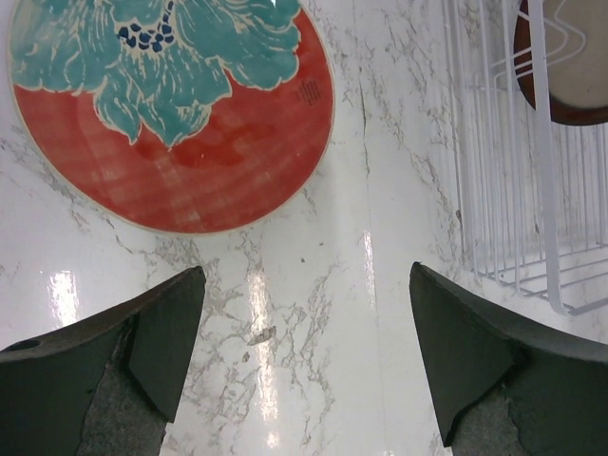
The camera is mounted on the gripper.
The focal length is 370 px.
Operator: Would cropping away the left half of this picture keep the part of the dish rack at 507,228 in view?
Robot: Yes.
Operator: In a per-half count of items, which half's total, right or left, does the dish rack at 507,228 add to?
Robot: Right.
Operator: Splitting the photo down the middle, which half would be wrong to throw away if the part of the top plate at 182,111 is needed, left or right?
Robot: Left.
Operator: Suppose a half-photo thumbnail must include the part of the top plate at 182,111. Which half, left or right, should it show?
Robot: Left.
